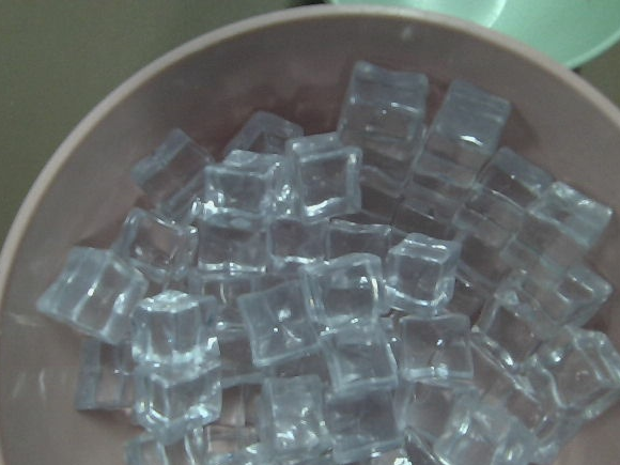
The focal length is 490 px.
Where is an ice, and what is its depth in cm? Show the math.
Pixel: (97, 289)
Edge pixels: (77, 330), (113, 254)
Apparent size = sqrt((113 - 77)**2 + (330 - 254)**2) = 84 px
True size ~ 2.8 cm
Distance = focal length * true size / apparent size = 490 * 2.8 / 84 = 16.3 cm
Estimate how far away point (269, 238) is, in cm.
17.1
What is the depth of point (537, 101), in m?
0.142
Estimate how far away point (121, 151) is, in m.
0.162
